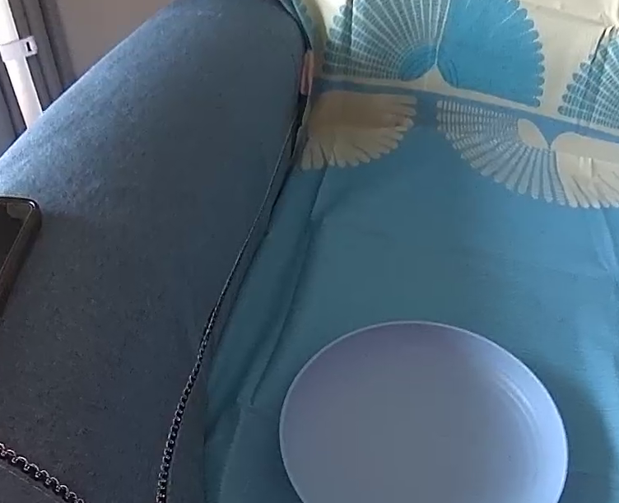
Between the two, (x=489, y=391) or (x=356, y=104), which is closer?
(x=489, y=391)

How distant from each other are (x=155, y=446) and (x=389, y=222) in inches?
13.10

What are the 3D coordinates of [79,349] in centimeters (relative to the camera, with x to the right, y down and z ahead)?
(-11.8, 4.7, 29.6)

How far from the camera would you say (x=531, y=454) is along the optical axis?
38.0 centimetres

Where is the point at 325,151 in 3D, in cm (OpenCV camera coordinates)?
(1.8, -11.2, 67.9)

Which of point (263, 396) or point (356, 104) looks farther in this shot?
point (356, 104)

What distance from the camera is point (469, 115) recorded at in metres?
0.708

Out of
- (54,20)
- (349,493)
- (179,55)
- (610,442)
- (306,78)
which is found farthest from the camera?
(54,20)

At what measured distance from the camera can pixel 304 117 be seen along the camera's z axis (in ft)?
2.285

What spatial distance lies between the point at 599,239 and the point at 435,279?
198mm

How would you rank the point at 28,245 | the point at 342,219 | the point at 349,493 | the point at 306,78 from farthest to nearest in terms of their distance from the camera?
the point at 306,78 → the point at 342,219 → the point at 349,493 → the point at 28,245

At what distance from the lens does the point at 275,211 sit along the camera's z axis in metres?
0.597

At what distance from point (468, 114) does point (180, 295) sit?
1.531ft

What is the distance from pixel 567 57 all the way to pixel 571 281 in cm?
29.7

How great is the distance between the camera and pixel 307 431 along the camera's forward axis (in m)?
0.387

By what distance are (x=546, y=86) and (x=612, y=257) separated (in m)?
0.239

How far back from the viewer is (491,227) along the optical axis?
584 millimetres

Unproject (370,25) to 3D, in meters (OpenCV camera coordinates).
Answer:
(0.071, -0.263, 0.675)

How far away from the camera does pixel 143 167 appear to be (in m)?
0.401

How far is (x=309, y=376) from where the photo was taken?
0.415 m

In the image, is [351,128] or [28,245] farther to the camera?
[351,128]

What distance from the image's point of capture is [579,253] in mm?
561

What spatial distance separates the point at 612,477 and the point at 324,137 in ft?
1.549
